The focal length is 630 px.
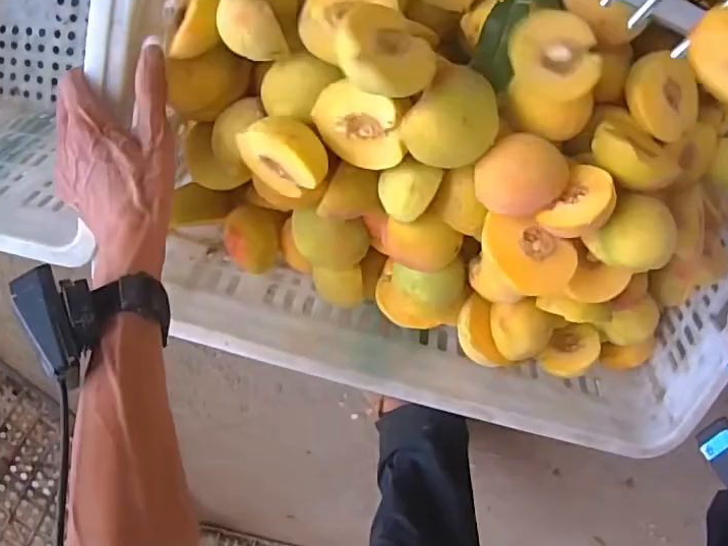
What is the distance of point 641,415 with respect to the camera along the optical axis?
0.52m

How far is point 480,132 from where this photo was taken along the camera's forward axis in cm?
36.2

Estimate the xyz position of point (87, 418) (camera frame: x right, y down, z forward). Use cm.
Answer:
(-14.9, 7.4, 30.6)

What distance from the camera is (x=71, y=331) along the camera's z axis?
0.32 metres

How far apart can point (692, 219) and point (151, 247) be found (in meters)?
0.39

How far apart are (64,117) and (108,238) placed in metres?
0.09

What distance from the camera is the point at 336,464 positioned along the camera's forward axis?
0.94 metres

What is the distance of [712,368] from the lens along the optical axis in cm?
46.5

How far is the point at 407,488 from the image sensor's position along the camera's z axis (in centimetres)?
66.3

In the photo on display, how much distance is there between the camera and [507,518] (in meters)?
1.18

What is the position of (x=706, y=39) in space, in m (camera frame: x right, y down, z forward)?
(0.145, -0.106, 0.230)

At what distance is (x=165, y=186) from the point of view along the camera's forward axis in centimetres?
39.0

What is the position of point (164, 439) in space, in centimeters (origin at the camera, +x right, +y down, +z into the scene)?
(-10.8, 8.6, 31.4)

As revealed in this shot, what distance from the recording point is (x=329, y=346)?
1.648 ft
